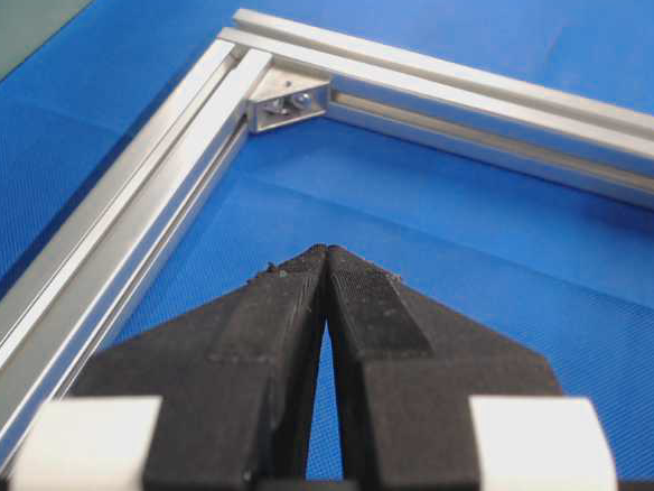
**Question:** How far back from the lens is the corner bracket at 288,100?
**Answer:** about 33.0 centimetres

**Question:** How far does the spot at pixel 214,57 lie from the point of view of this shot?
**Answer:** about 33.7 centimetres

**Question:** What's the length of the vector from the corner bracket at 288,100 to the spot at pixel 320,444?
**Answer:** about 16.5 centimetres

**Question:** Has the spot at pixel 609,377 got more than 20 centimetres of space between it and the camera?
**Answer:** yes

**Question:** camera to the spot at pixel 105,73 distance pls
**Answer:** about 35.2 centimetres

**Question:** does the spot at pixel 349,218 sit further than 60 centimetres away from the lens
**Answer:** no

**Question:** How far away does the spot at pixel 205,92 sit from the point where this was shot?
**Answer:** about 32.1 centimetres

**Question:** Could you estimate how far the spot at pixel 432,367 is from the camera?
**Answer:** about 7.3 centimetres

